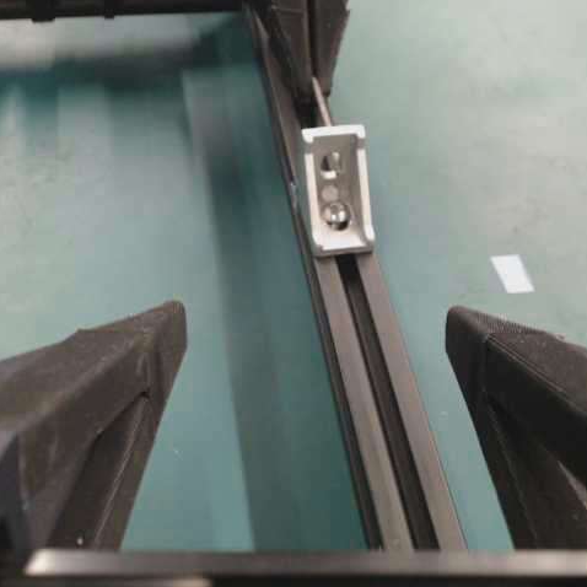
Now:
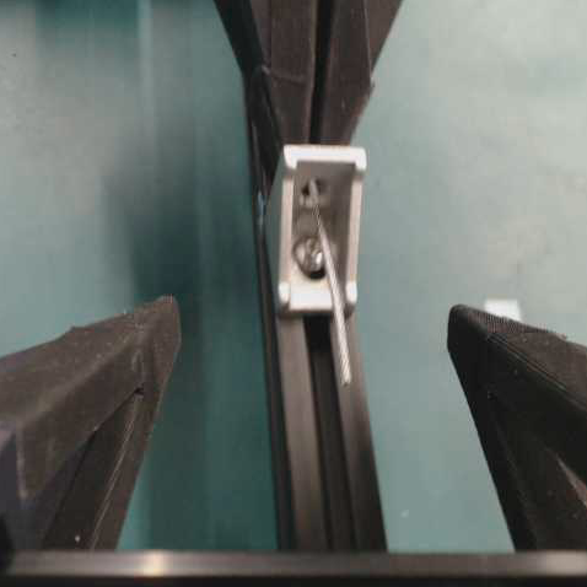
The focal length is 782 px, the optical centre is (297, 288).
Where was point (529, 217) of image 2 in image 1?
[521, 194]
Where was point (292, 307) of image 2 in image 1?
[326, 248]
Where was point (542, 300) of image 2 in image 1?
[539, 252]
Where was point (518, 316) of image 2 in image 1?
[521, 268]
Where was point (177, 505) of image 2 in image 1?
[257, 423]
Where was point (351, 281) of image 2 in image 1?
[368, 224]
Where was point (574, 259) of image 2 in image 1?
[563, 220]
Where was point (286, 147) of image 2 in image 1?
[304, 130]
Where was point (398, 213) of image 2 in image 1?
[409, 203]
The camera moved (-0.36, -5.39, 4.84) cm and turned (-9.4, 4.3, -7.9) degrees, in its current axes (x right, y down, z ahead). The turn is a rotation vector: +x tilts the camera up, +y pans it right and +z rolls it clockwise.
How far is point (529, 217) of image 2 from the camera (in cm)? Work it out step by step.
Same point in image 1: (521, 194)
Lens distortion: small
Corrected for the turn = (521, 194) rotated by (9.4, -4.3, 7.9) degrees = (484, 92)
Disparity in y = 92 - 217 = -125 px
Pixels from centre = 92 - 288 = -196 px
Depth = (focal length * move down - pixels from centre * move ahead) / disparity = (782 * (-5.39) - (-196) * 4.84) / (-125) = (-4214.98 - (-948.64)) / (-125) = -3266.34 / (-125) = 26.1 cm
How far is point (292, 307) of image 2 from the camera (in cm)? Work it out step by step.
Same point in image 1: (326, 248)
Lens distortion: small
Corrected for the turn = (326, 248) rotated by (9.4, -4.3, 7.9) degrees = (282, 118)
Disparity in y = 118 - 307 = -189 px
Pixels from centre = 118 - 288 = -170 px
Depth = (focal length * move down - pixels from centre * move ahead) / disparity = (782 * (-5.39) - (-170) * 4.84) / (-189) = (-4214.98 - (-822.8)) / (-189) = -3392.18 / (-189) = 17.9 cm
